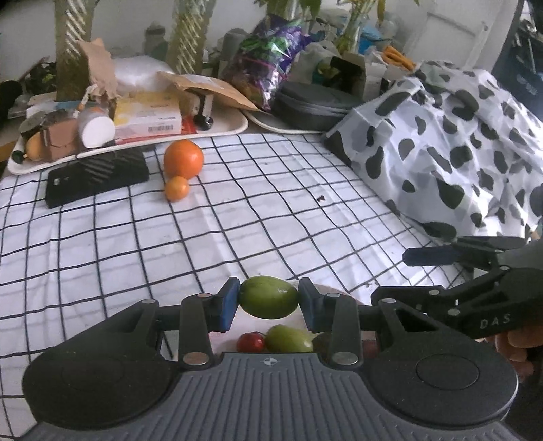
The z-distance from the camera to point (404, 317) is 83 mm.
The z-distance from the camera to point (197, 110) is 404 mm.
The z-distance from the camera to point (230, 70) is 434 mm.
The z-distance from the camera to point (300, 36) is 401 mm.
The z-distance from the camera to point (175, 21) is 335 mm.
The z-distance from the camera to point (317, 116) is 431 mm.
